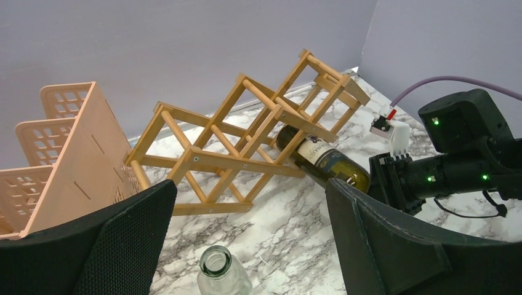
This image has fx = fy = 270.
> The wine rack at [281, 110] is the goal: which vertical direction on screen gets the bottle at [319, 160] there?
Up
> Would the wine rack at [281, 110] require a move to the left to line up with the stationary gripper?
Yes
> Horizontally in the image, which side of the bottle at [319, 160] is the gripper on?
Left
